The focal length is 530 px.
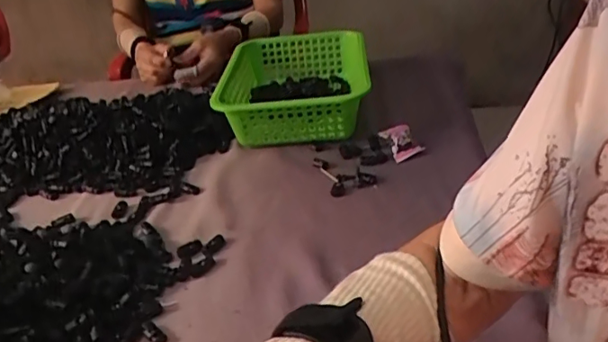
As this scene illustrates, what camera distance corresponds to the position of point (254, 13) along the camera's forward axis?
1201mm

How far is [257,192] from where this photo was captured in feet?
2.242

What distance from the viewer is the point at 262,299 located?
515 millimetres

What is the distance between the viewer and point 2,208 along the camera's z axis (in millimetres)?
703

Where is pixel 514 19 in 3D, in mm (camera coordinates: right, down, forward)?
(633, -457, 1609)

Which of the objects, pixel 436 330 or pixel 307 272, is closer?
pixel 436 330

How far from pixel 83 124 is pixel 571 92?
2.290ft

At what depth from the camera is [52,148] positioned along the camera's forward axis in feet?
2.529

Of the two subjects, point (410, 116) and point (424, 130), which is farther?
point (410, 116)

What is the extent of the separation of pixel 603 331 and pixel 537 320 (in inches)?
6.10

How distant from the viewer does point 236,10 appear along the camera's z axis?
120.6cm

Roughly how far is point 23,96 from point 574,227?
0.999 m

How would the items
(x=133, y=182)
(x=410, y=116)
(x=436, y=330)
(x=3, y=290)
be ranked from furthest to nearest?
1. (x=410, y=116)
2. (x=133, y=182)
3. (x=3, y=290)
4. (x=436, y=330)

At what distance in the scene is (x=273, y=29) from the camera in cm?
124.0

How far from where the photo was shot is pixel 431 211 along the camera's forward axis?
626 millimetres

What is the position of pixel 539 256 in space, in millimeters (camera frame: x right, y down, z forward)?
(127, 46, 288)

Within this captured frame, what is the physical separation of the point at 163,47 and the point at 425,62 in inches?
19.81

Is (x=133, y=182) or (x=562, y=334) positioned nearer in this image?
(x=562, y=334)

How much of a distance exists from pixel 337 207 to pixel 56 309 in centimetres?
31.3

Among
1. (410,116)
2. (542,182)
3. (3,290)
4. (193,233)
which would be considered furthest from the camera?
(410,116)

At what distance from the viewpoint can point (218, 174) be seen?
73.7 centimetres

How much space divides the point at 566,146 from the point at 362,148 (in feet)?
1.612

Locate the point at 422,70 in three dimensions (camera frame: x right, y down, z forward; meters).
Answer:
(0.218, -0.185, 0.985)
